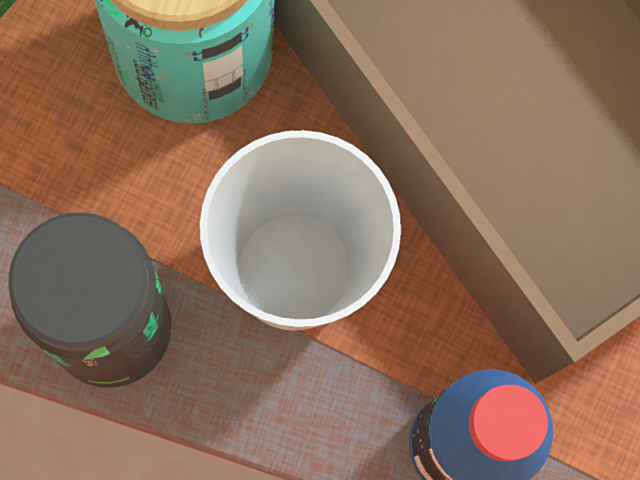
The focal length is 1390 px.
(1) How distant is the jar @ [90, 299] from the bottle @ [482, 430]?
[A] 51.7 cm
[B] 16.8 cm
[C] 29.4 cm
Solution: B
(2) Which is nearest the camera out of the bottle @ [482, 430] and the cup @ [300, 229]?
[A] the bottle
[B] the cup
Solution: A
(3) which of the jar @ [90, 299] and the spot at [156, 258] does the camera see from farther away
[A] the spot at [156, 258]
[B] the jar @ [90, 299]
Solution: A
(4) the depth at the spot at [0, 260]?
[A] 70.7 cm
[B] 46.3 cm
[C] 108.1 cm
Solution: A
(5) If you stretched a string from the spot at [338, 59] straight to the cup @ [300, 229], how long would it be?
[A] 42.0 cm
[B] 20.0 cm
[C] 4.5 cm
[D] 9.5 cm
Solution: D
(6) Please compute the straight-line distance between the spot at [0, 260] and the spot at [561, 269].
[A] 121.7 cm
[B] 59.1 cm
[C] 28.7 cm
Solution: C
